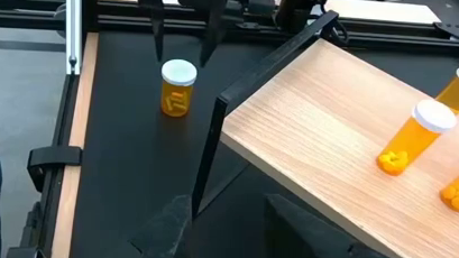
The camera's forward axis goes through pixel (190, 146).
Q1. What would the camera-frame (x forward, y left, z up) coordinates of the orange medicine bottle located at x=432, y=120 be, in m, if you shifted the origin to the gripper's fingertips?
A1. (0.142, -0.157, 0.037)

